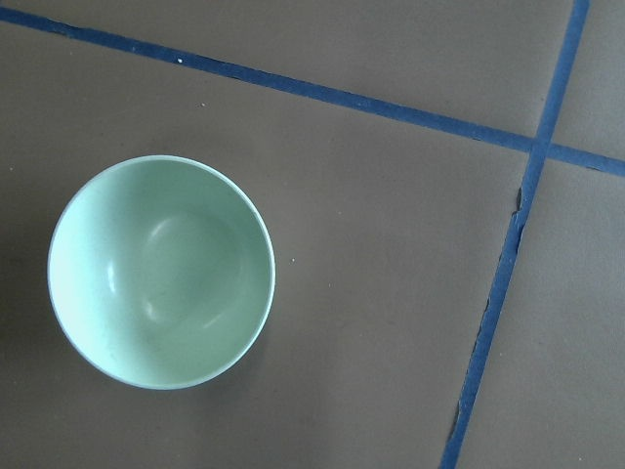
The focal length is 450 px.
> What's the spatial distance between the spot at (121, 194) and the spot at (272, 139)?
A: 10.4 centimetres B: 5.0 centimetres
A
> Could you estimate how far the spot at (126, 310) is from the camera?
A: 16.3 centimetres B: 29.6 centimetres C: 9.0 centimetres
B
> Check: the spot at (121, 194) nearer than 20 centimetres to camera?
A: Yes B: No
B
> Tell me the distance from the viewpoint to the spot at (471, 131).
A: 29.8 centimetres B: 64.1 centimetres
A
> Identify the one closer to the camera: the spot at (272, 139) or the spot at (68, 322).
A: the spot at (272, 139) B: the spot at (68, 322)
B
